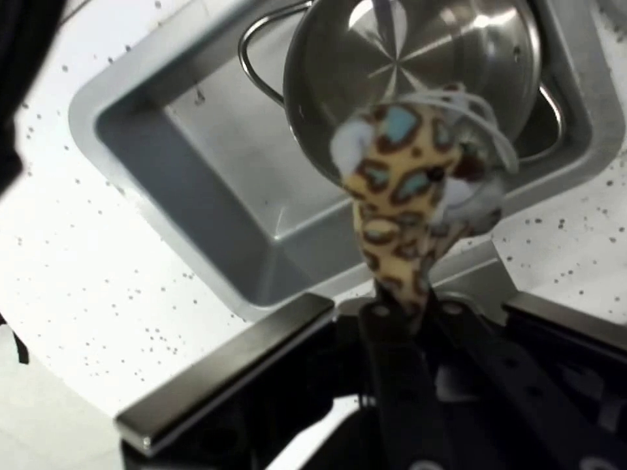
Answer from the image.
<question>Find the depth of the point at (x=571, y=338). Use a full sentence.</question>
<answer>In camera coordinates, the point at (x=571, y=338) has a depth of 117 mm.</answer>
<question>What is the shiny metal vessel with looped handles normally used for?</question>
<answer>Cooking food.</answer>
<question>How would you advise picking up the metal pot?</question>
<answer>Grasp it by one or both of its looped side handles and keep it level while lifting.</answer>
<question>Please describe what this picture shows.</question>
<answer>A gripper holds a patterned cloth with leopard-like spots above a grey basin containing a shiny metal pot, set in a speckled white surface.</answer>
